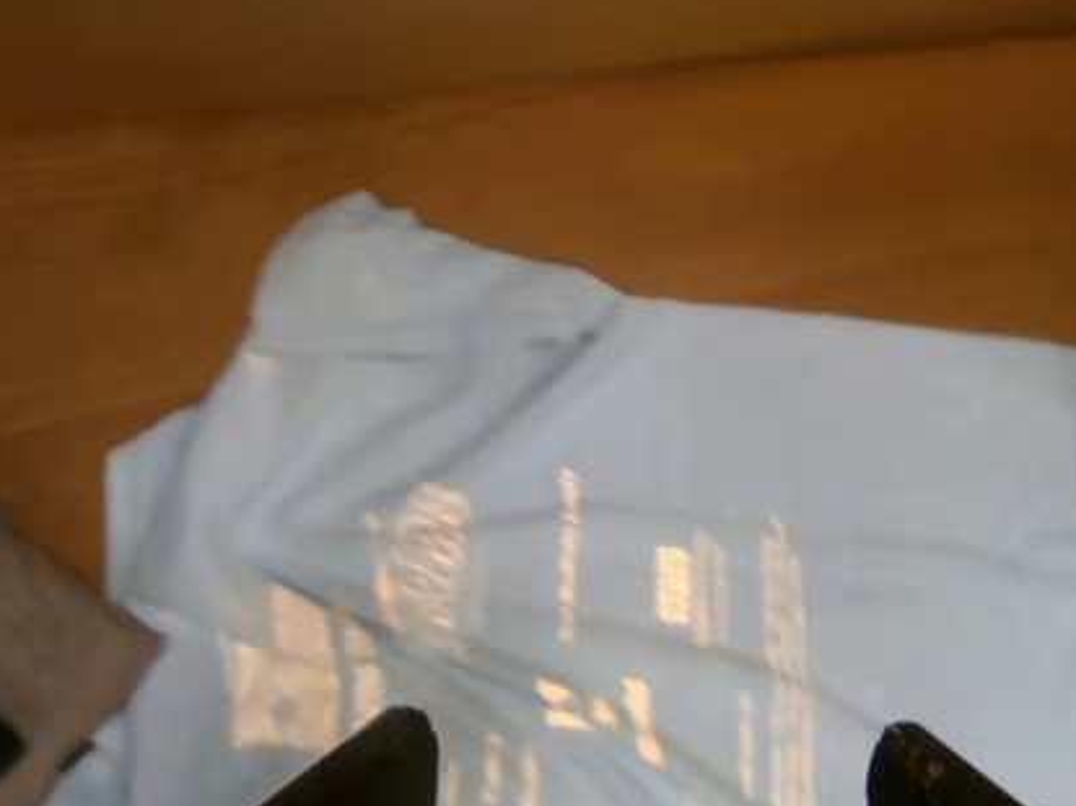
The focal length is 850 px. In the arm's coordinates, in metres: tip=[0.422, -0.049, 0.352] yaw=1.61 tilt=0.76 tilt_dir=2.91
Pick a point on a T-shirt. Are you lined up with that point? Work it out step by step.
T-shirt: at (683, 537)
Where the gripper would land, going straight down: (482, 698)
Gap right in the picture: about 0.107 m
Gap up in the picture: about 0.089 m
Picture right, in the arm's axes = (cos(yaw), sin(yaw)) = (cos(1.61), sin(1.61)) = (-0.039, 0.999)
Picture up, in the arm's axes = (-sin(yaw), cos(yaw)) = (-0.999, -0.039)
Move = gap right * picture right + gap up * picture up = 0.107 * (-0.039, 0.999) + 0.089 * (-0.999, -0.039) = (-0.093, 0.103) m
Target = tip + move = (0.422, -0.049) + (-0.093, 0.103) = (0.329, 0.054) m
Distance to move = sqrt((-0.093)^2 + 0.103^2) = 0.139 m
Lined up (within 0.02 m)? 0.139 >= 0.02, so no
